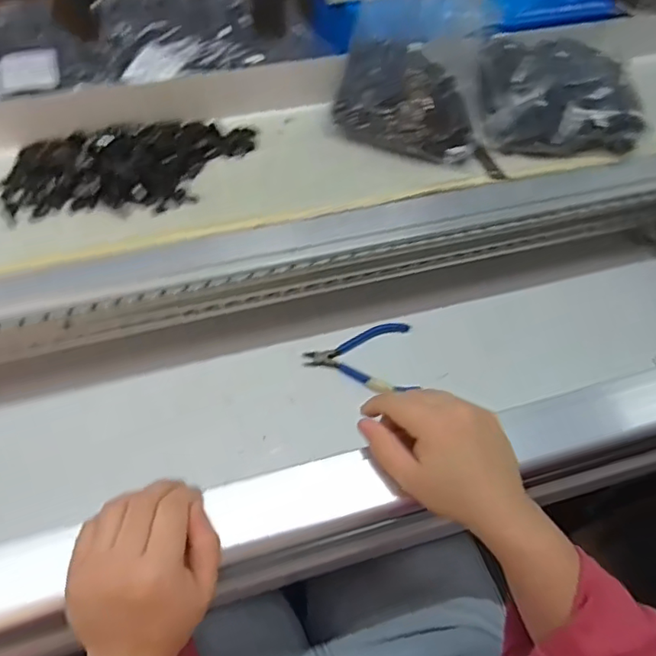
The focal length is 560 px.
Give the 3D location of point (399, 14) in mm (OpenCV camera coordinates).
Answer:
(65, -307, 589)

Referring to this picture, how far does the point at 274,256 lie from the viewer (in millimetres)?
488

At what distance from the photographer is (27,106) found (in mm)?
508

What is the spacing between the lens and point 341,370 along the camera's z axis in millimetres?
554

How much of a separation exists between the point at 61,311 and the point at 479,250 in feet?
1.27

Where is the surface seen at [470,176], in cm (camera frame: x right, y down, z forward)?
(13.6, -14.6, 57.7)

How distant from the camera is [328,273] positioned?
1.728 ft

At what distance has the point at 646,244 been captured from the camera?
2.325ft

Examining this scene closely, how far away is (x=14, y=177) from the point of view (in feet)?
1.66

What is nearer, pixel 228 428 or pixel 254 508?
pixel 254 508

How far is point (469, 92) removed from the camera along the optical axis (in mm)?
593

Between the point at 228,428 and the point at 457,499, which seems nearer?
the point at 457,499

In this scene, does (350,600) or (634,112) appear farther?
(634,112)

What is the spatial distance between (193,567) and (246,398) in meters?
0.23

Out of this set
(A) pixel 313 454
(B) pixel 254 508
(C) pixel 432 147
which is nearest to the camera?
(B) pixel 254 508

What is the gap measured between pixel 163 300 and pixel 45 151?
20.2 cm

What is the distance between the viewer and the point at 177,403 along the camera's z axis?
1.735ft

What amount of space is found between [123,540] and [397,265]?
0.35 meters

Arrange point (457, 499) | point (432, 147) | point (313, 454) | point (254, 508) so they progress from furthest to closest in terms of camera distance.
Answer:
point (432, 147) > point (313, 454) > point (254, 508) > point (457, 499)

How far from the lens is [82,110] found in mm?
529

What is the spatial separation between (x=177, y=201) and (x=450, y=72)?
30.6 centimetres

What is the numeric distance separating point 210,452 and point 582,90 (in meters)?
0.50

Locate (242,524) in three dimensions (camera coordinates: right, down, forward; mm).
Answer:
(-67, 151, 408)
